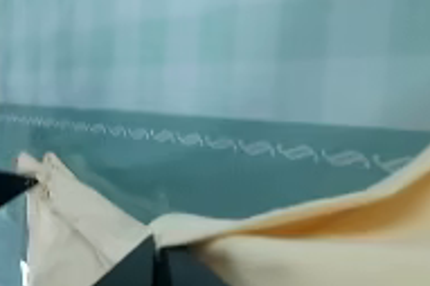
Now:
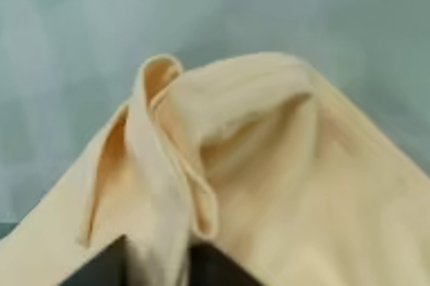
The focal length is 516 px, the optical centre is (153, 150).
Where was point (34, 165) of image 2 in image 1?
[313, 66]
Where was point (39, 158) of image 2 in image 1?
[324, 60]
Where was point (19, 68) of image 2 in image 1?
out of view
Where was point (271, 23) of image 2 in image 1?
out of view
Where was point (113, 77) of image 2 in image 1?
out of view
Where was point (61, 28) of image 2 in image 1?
out of view
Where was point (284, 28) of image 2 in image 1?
out of view
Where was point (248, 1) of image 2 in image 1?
out of view
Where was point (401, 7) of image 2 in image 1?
out of view
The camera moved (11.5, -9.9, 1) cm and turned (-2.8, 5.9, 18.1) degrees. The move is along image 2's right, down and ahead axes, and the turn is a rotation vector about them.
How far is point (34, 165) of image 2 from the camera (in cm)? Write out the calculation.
Same point in image 1: (313, 66)
Lens distortion: small
Without the rotation = (313, 66) rotated by (2.8, -5.9, -18.1) degrees = (222, 6)
Shift in x = 222 − 34 = 188 px
Pixels from centre = 222 − 153 = 69 px
Depth = (focal length × move right − pixels from centre × move ahead) / shift = (516 × 11.5 − 69 × 1) / 188 = (5934 − 69) / 188 = 5865 / 188 = 31.2 cm
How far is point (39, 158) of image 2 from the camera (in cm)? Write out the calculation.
Same point in image 1: (324, 60)
Lens distortion: small
Without the rotation = (324, 60) rotated by (2.8, -5.9, -18.1) degrees = (230, -3)
Shift in x = 230 − 39 = 191 px
Pixels from centre = 230 − 153 = 77 px
Depth = (focal length × move right − pixels from centre × move ahead) / shift = (516 × 11.5 − 77 × 1) / 191 = (5934 − 77) / 191 = 5857 / 191 = 30.7 cm
